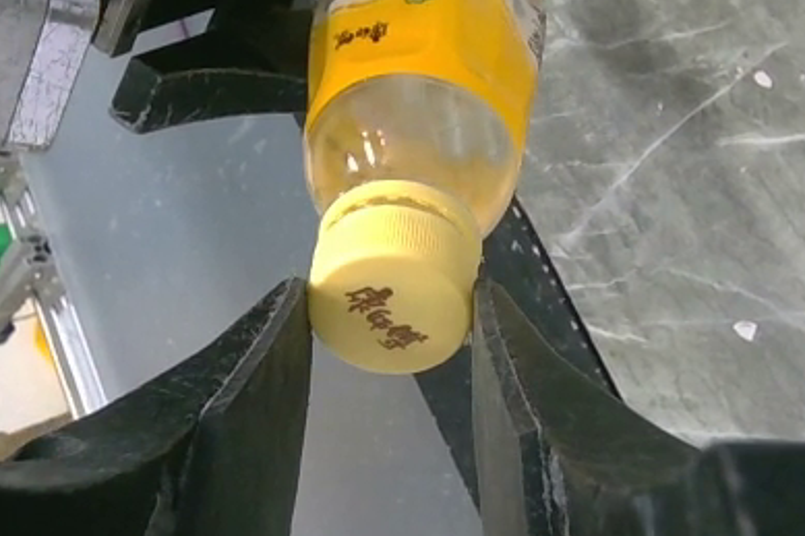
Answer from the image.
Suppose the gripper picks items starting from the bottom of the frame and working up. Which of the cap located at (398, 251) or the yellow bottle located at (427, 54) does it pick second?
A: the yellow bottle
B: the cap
A: the yellow bottle
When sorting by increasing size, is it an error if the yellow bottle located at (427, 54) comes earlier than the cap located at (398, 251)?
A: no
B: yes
B: yes
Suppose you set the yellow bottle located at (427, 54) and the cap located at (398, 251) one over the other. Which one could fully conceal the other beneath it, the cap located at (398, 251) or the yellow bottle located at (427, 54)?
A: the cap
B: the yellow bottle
B: the yellow bottle
